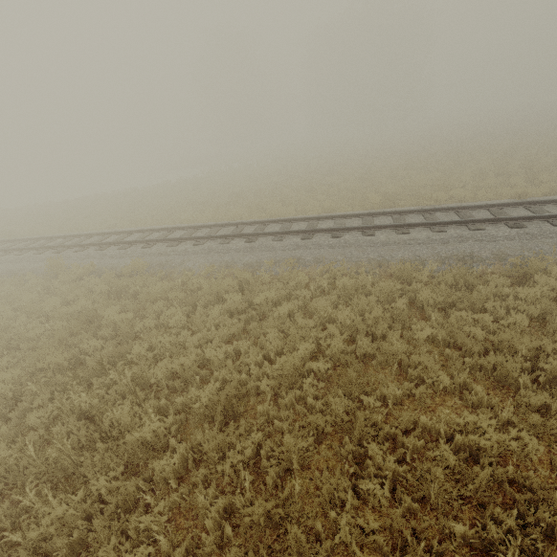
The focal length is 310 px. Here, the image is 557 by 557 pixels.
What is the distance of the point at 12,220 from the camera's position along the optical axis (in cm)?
2518

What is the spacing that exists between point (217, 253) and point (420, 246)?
275 inches

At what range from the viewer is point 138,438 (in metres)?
4.80

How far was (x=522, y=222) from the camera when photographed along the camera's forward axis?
970 centimetres

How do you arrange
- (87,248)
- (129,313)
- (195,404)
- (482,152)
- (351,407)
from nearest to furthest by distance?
(351,407)
(195,404)
(129,313)
(87,248)
(482,152)

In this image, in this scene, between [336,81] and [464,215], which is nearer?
[464,215]

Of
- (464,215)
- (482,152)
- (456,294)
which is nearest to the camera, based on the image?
(456,294)

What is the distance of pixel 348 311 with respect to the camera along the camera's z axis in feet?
23.3

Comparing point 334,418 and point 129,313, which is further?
point 129,313

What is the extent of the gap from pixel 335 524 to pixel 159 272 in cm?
936

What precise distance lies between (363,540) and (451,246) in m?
8.14

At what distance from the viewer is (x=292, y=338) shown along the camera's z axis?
6.48 meters

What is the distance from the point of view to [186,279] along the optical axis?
1025 centimetres

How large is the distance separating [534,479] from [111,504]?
5.45 meters

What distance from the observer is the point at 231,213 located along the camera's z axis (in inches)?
653

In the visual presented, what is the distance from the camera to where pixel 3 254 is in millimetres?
15260

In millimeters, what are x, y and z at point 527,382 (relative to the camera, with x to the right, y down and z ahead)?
(4027, 1685, 4930)

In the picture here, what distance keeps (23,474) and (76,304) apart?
5.81 metres

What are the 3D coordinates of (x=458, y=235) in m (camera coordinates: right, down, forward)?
(5.57, -1.30, 9.56)

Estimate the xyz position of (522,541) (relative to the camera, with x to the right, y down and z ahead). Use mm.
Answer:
(2608, 2819, 3212)

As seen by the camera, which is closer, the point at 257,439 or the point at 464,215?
the point at 257,439

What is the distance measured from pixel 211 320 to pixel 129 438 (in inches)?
137
